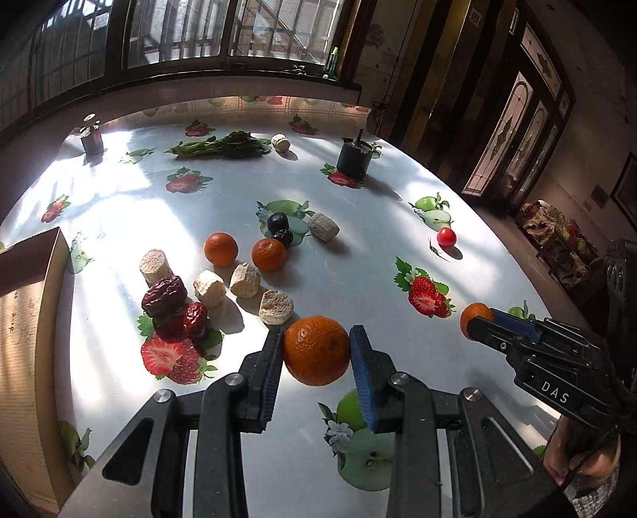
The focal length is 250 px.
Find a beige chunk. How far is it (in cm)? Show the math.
Pixel: (277, 306)
Opposite edges: (260, 304), (293, 311)
Size in pixels = √((293 - 260)² + (311 - 304)²) = 34 px
Physical size ≈ 2.7 cm
Distance = focal length × physical size / size in pixels = 250 × 2.7 / 34 = 19.9 cm
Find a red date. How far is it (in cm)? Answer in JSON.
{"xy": [195, 317], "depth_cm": 16.9}
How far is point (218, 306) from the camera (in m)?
0.201
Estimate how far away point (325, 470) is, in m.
0.129
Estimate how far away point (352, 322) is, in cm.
22.0
